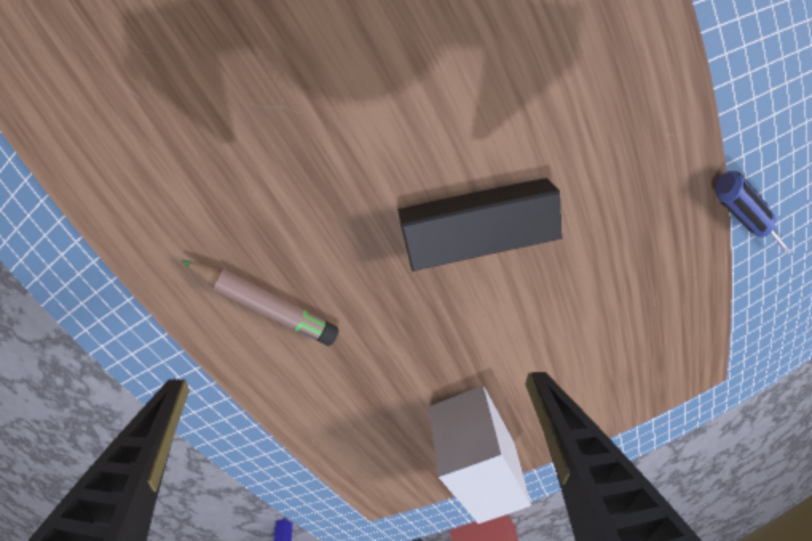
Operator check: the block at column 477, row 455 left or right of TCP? right
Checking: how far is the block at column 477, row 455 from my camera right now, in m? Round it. 0.25 m
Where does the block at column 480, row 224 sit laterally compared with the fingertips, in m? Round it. 0.06 m to the right
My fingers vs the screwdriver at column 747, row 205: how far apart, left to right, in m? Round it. 0.21 m to the right
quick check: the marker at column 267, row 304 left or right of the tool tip left
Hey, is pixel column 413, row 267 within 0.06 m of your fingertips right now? no
